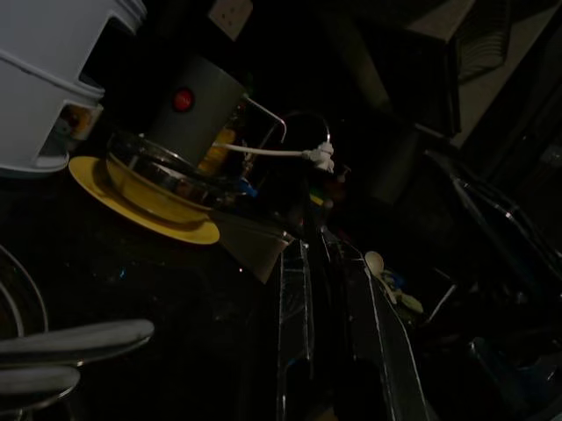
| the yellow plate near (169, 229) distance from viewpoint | 17.5 inches |
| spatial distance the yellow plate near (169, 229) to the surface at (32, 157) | 6.3 inches |
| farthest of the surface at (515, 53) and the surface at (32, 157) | the surface at (515, 53) |
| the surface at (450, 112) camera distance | 33.2 inches |
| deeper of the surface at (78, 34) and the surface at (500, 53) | the surface at (500, 53) |
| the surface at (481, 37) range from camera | 32.3 inches |
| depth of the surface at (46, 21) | 11.9 inches |
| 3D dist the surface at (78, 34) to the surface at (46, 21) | 1.1 inches |
